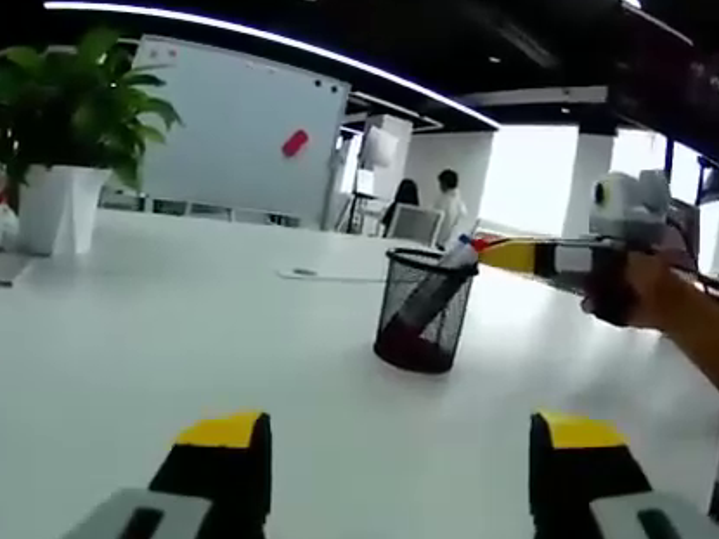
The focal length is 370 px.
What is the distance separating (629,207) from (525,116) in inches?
209.85

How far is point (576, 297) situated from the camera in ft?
2.719

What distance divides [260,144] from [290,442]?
4.264 feet

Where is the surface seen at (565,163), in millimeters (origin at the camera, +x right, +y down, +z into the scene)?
(2803, -1447, 4302)

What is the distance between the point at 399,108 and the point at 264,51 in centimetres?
235.8

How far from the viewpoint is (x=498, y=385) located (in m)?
0.315

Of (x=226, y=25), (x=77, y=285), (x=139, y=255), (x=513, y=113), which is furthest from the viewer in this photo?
(x=513, y=113)

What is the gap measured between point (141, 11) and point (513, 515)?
14.386ft

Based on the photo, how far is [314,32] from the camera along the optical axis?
11.459 feet

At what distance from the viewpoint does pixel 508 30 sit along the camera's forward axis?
9.107 feet

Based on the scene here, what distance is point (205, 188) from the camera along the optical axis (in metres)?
1.258

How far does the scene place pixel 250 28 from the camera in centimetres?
319.9

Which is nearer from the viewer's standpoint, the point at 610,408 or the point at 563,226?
the point at 610,408

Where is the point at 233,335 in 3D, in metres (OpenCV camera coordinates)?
(-0.121, 0.063, 0.333)

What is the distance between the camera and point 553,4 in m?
2.110

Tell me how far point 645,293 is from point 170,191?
4.500 ft

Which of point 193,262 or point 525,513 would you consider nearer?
point 525,513

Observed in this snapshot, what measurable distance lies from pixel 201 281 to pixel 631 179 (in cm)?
52.0

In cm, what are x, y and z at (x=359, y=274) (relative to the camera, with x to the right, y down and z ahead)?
(0.0, 1.0, 68.8)

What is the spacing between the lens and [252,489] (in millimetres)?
75

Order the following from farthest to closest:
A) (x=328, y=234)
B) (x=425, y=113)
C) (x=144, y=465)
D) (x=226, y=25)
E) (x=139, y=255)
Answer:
(x=425, y=113) → (x=226, y=25) → (x=328, y=234) → (x=139, y=255) → (x=144, y=465)

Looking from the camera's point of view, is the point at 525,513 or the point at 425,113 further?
the point at 425,113

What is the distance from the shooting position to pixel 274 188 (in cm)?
138.7
